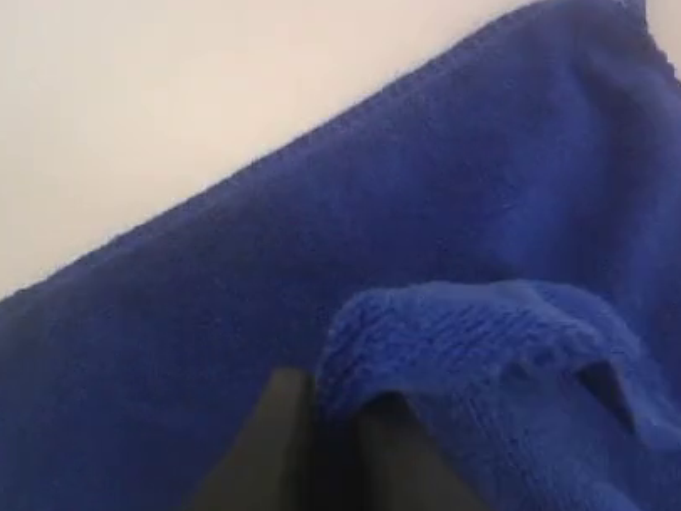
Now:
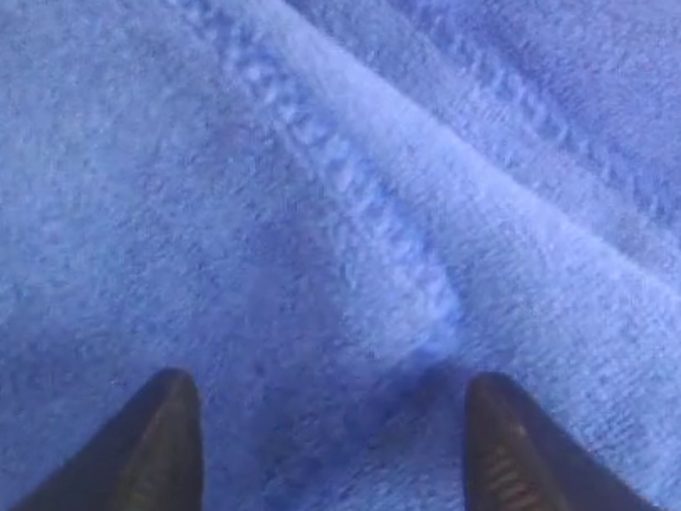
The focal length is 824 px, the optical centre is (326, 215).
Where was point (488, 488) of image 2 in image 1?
on the gripper
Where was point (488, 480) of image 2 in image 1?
on the gripper
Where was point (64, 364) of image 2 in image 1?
out of view
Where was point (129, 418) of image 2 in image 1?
on the gripper
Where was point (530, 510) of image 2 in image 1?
on the gripper
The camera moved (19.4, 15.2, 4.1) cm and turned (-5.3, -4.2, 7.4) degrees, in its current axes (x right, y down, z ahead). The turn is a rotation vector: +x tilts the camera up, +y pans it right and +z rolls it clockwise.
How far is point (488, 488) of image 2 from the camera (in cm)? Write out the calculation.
In image 1: it moves with the camera, so can't triangulate
Estimated depth ~ 10.3 cm
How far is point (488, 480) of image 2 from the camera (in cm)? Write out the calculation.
In image 1: it moves with the camera, so can't triangulate
Estimated depth ~ 10.3 cm
